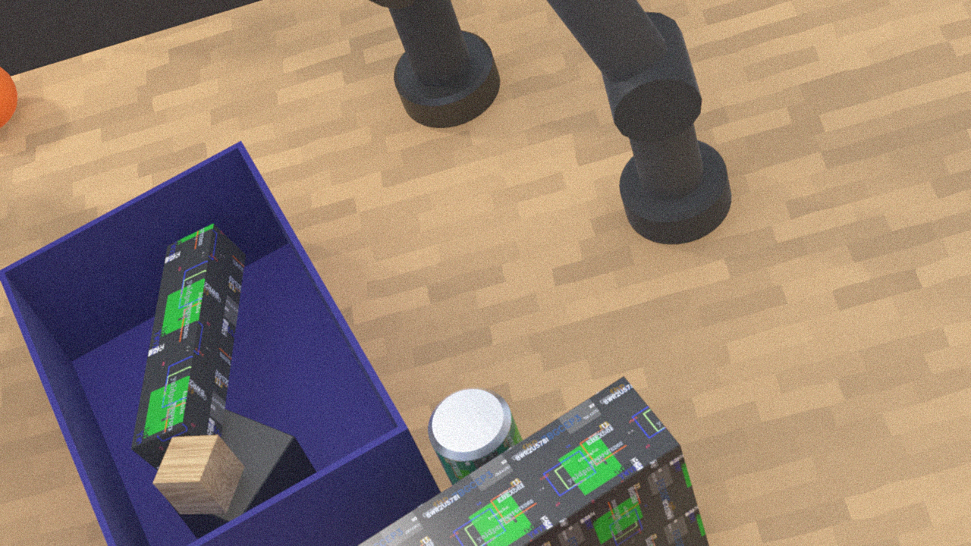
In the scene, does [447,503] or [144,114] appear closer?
[447,503]

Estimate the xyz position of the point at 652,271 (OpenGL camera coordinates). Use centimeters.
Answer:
(12.2, 0.1, -128.1)

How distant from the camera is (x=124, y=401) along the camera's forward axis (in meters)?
1.320

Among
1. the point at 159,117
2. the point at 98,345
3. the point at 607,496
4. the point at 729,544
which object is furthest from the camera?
the point at 159,117

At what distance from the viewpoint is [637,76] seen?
1.163 meters

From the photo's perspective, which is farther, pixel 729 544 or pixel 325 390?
pixel 325 390

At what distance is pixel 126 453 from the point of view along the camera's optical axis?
129.1 cm

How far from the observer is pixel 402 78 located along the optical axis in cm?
140.9

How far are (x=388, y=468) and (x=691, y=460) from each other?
209 mm

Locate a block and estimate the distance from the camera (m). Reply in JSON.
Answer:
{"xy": [199, 475], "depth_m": 1.115}

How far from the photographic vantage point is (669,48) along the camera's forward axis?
3.866ft

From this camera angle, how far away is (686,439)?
1.190m

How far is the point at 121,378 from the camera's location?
1.334 m

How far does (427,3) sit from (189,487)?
42.4 centimetres

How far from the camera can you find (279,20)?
153.7cm

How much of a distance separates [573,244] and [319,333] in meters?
0.201

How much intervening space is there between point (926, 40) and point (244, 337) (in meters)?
0.570

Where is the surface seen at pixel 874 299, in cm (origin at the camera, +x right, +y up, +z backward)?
(27.1, -1.9, -122.1)
